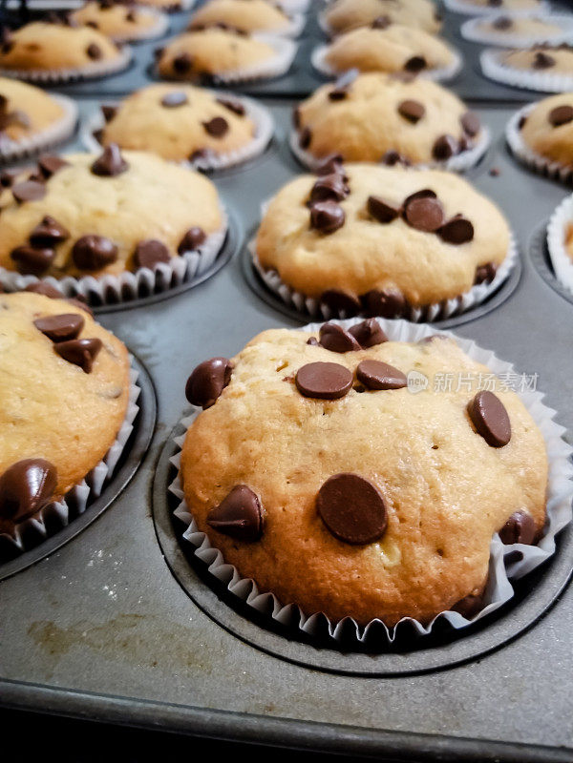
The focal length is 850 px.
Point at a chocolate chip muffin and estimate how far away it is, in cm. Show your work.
Position in the image: (363, 471)
Edges: (188, 434), (543, 511)
Size in pixels = sqrt((543 - 188)**2 + (511 - 434)**2) = 363 px
Actual size ~ 6.7 cm
Distance from the camera = focal length * actual size / size in pixels = 850 * 6.7 / 363 = 15.7 cm
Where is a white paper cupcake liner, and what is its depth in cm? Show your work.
Position in the image: (447, 165)
Edges: (292, 152), (481, 155)
Size in pixels = sqrt((481 - 292)**2 + (155 - 152)**2) = 189 px
Actual size ~ 5.9 cm
Distance from the camera = focal length * actual size / size in pixels = 850 * 5.9 / 189 = 26.5 cm
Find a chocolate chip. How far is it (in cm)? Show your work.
Position in the image: (352, 509)
Edges: (327, 480), (378, 538)
Size in pixels = sqrt((378 - 327)**2 + (538 - 480)**2) = 77 px
Actual size ~ 1.4 cm
Distance from the camera = focal length * actual size / size in pixels = 850 * 1.4 / 77 = 15.5 cm
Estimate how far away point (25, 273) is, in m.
0.217
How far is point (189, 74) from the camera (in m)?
0.329
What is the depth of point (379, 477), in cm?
15.3
